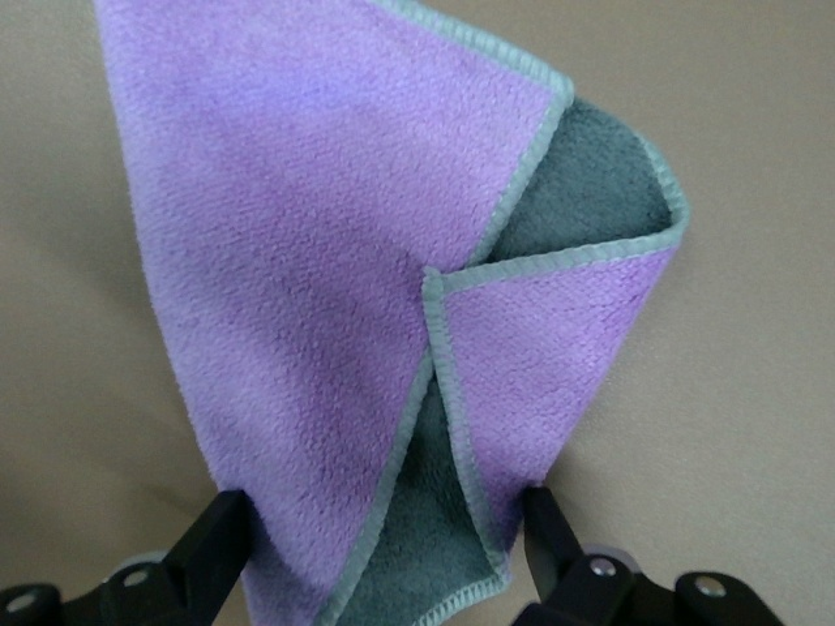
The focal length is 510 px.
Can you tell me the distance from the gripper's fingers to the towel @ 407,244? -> 3.3 inches away.
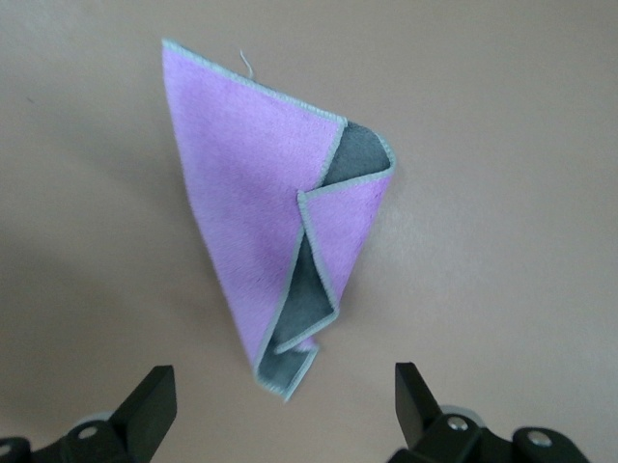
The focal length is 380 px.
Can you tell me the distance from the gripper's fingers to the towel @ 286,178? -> 5.7 inches away.
